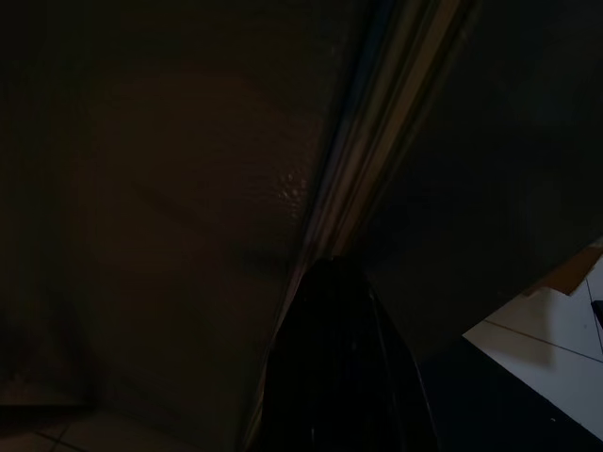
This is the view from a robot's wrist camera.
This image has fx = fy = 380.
Need the farther of pixel <374, 63> and pixel <379, 226> from the camera. Tell me briefly.
pixel <379, 226>
Work out how far pixel <358, 72> is from the camera's viewpoint. Answer in a sentence.
I'd say 6.8 centimetres.
I want to know how far pixel <374, 63> is from pixel <331, 81>. Tell me briefly.
Looks like 0.8 centimetres.
How far off is pixel <331, 81> from whoever took this picture? Tell me briefly.
About 7.0 centimetres.
